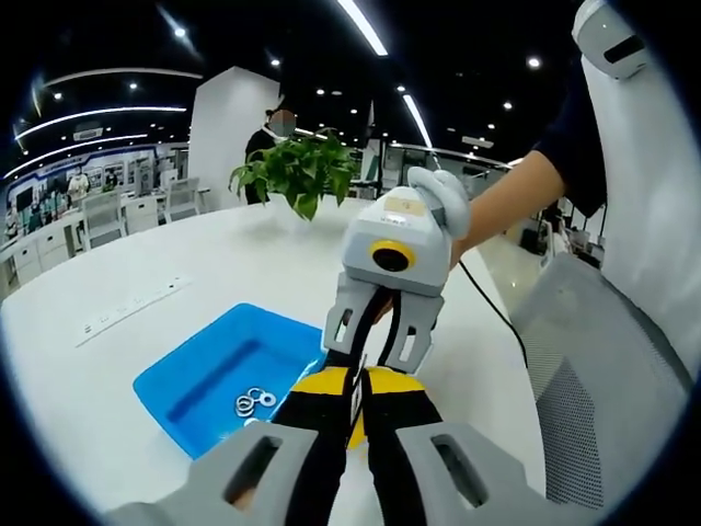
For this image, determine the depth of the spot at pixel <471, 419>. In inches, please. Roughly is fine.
Around 7 in
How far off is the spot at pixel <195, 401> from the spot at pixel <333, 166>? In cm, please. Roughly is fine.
Around 65 cm
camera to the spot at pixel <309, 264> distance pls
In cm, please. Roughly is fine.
Around 50 cm
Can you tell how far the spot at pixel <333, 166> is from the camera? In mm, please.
Around 642 mm
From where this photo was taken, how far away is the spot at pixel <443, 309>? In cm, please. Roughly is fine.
Around 38 cm
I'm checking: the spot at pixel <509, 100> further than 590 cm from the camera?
No
